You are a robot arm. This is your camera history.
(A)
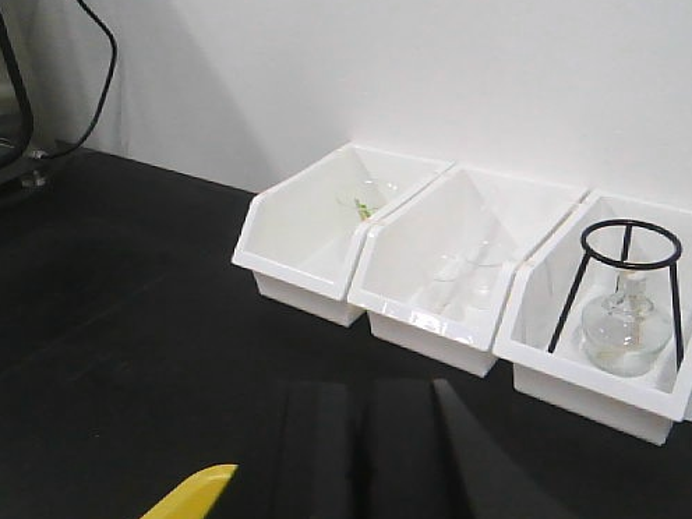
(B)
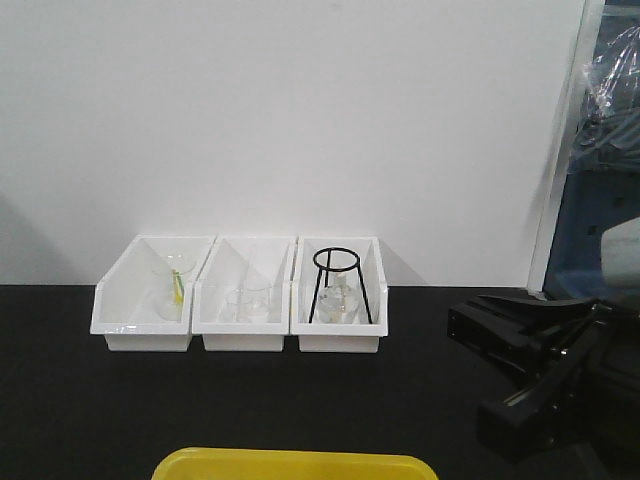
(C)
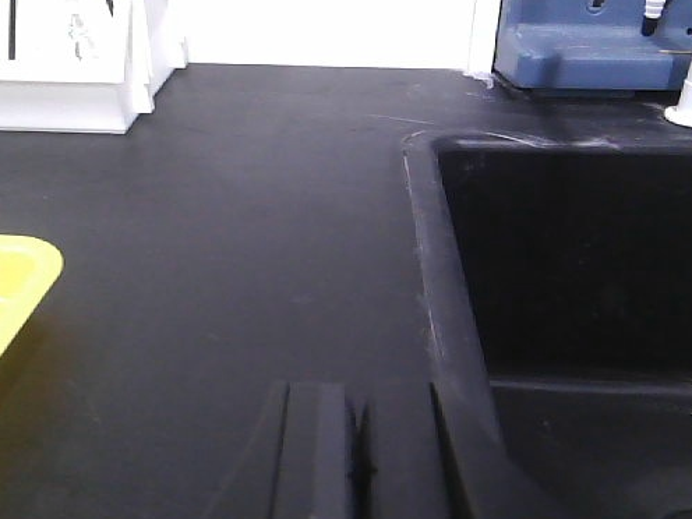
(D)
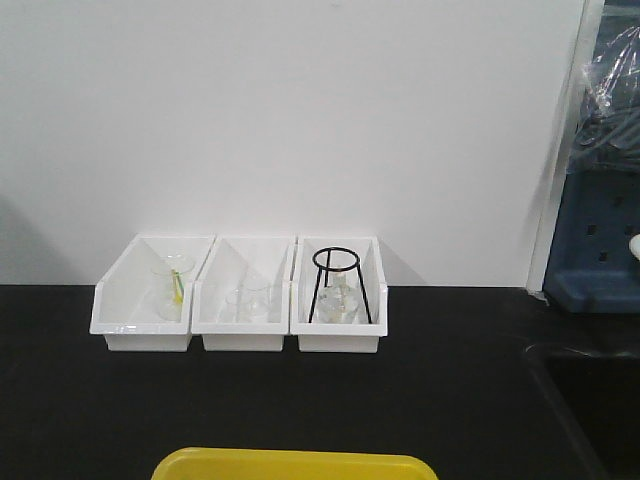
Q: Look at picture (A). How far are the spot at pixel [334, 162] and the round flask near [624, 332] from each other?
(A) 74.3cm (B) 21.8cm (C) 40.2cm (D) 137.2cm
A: C
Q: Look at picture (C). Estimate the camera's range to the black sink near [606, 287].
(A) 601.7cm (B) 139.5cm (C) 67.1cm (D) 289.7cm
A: C
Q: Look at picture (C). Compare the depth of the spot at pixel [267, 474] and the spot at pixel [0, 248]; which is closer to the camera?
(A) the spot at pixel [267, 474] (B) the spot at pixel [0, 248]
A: A
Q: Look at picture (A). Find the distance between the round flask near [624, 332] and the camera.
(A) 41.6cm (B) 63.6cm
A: B
